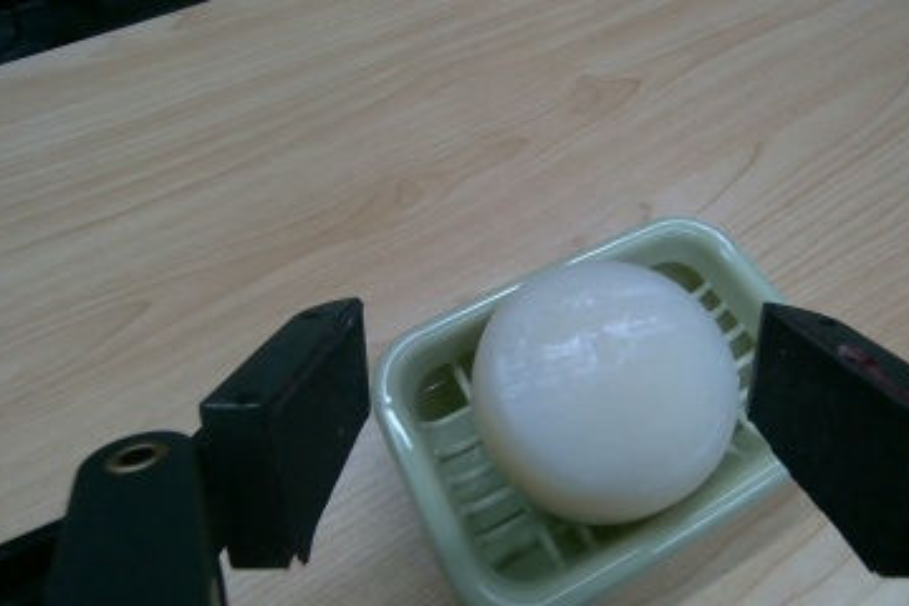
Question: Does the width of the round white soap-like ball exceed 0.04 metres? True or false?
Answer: true

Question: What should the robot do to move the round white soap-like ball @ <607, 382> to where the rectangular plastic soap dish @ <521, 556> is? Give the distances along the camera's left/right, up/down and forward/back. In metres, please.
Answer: left: 0.020 metres; down: 0.046 metres; forward: 0.011 metres

